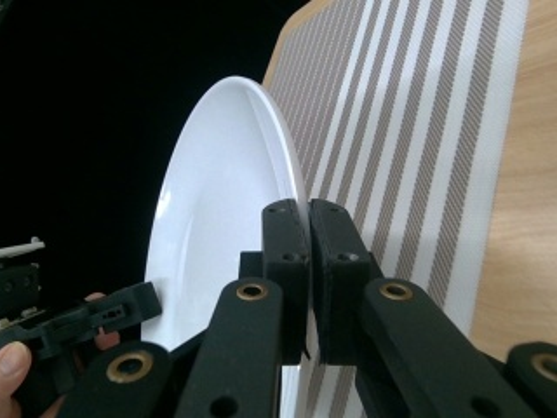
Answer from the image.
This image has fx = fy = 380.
### depth of the spot at pixel (366, 371)
Report lengths in m. No need to be exact.
0.07 meters

### In this picture, how far from the camera is the spot at pixel (512, 197) (m)? No need to be exact.
0.18 meters

### How far does the spot at pixel (392, 270) lie from the point of view of this shot (m)? No need to be exact.
0.22 meters

